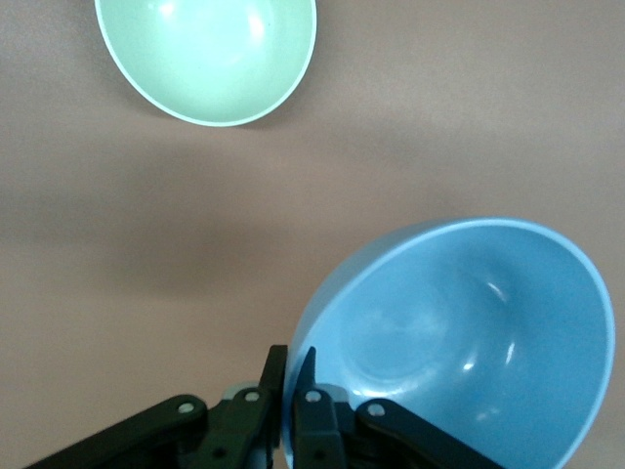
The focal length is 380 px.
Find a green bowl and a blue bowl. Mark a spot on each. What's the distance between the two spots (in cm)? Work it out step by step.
Green bowl: at (216, 63), depth ≈ 29.0 cm
Blue bowl: at (476, 322), depth ≈ 18.9 cm
Gap across the image ≈ 23.7 cm
Depth gap = 29.0 - 18.9 = 10.1 cm
Distance = √(gap across the image² + depth gap²) = √(23.7² + 10.1²) = 25.8 cm
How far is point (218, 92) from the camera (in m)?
0.288
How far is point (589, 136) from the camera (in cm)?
39.5
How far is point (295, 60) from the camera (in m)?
0.273
